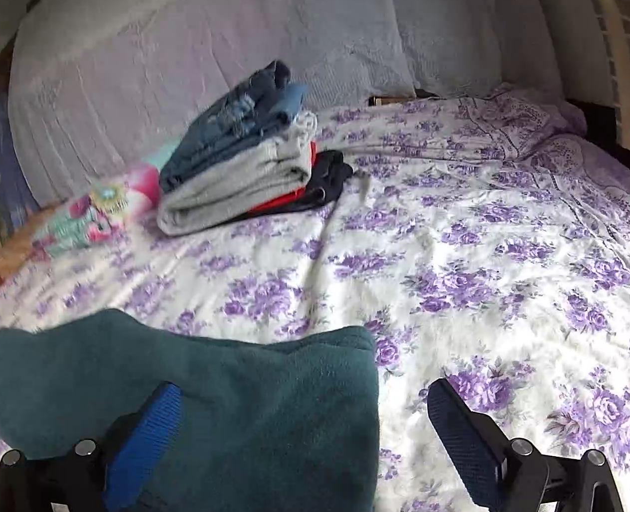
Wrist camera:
The camera depth at pixel (336,91) is 67.3 centimetres.
Measured in 3D, the distance from pixel (336,91) to pixel (462,123) is 30.3 centimetres.
Behind pixel (144,508), at a greater camera distance, sits pixel (523,205), by 23.6 centimetres.
Between pixel (523,205) and pixel (421,257), the distance is 20.3 centimetres.
Pixel (144,508) and pixel (378,495) are 11.5 centimetres apart.
The z-distance from the camera to pixel (474,391) is 13.6 centimetres.
The additional distance from the camera to pixel (462,123), beyond pixel (421,257), is 31.7 centimetres.
Along the camera's viewing axis, pixel (378,495) is 10.1 centimetres out.
